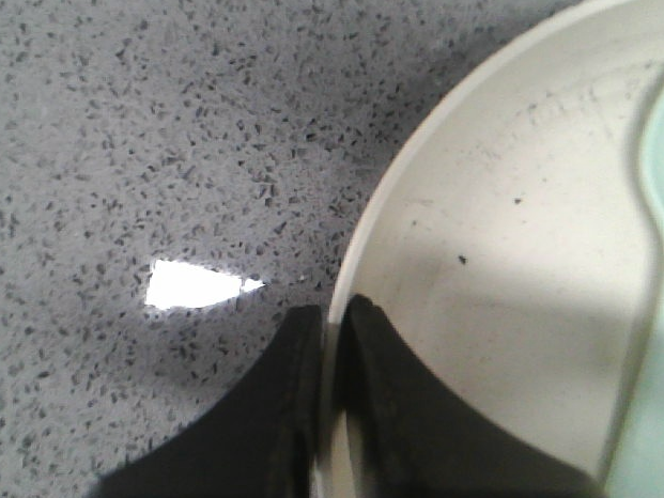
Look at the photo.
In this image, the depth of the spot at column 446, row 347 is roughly 150 millimetres.
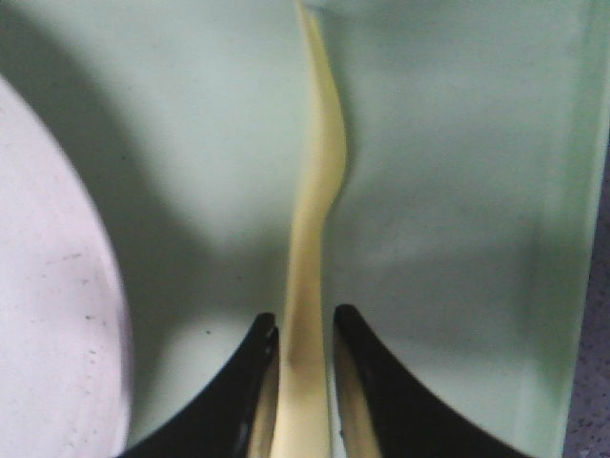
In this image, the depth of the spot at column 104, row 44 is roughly 132 millimetres.
